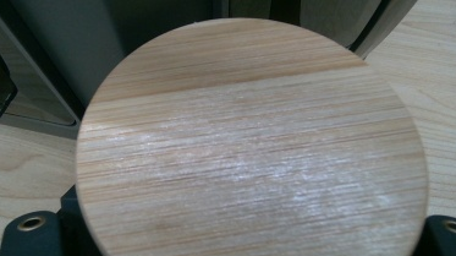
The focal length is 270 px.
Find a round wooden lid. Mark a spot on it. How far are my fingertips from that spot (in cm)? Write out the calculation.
Where the fingertips would meet: at (221, 162), depth: about 11.2 cm
Round wooden lid: at (251, 159), depth: about 6.5 cm
Forward = object depth - fingertip depth = 6.5 - 11.2 = -4.7 cm
Right of the fingertips: about 0.4 cm
Down from the fingertips: about -0.3 cm
Total distance = sqrt(forward^2 + right^2 + down^2) = sqrt((-4.7)^2 + 0.4^2 + (-0.3)^2) = 4.7 cm
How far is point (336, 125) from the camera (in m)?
0.07
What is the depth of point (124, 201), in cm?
6.1
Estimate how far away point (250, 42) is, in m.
0.08
